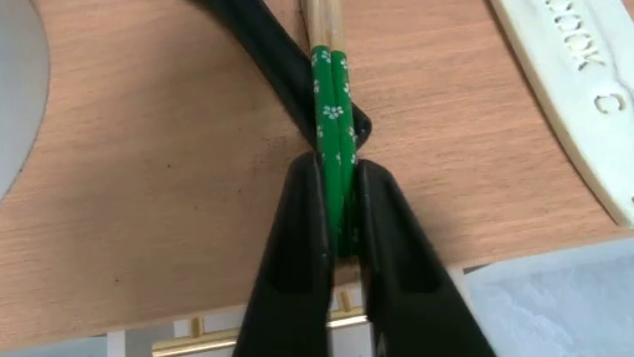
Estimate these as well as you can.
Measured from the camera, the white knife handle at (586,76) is 15.2 cm away.
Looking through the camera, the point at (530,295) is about 86.1 cm away.
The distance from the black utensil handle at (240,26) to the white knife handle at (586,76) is 13.2 cm.
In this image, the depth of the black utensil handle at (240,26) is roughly 15.5 cm.
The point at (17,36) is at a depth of 15.0 cm.
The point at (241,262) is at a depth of 14.7 cm.
